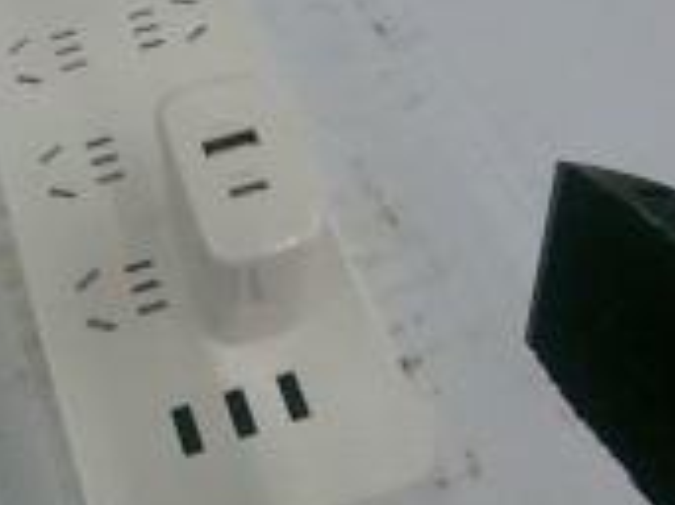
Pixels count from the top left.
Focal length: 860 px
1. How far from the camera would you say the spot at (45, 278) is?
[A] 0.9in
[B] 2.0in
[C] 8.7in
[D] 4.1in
C
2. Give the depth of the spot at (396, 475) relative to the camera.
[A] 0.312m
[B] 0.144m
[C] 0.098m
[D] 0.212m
D
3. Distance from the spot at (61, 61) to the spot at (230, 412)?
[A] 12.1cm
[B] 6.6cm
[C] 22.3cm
A
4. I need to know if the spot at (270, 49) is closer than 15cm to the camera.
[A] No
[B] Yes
A
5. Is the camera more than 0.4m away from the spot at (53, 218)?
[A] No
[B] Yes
A
